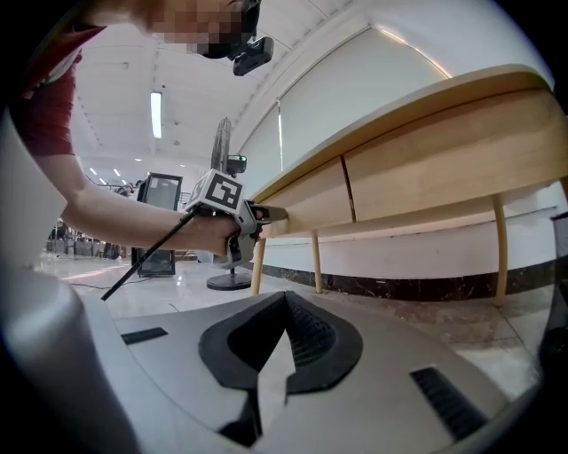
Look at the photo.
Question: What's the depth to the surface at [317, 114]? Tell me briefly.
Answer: 1.111 m.

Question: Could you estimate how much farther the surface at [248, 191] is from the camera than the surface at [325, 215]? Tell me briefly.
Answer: 2.032 m behind.

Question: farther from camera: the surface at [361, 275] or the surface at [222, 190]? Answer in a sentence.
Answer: The surface at [361, 275], it's more distant.

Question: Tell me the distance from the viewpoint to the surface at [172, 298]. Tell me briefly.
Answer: Depth: 0.584 m.

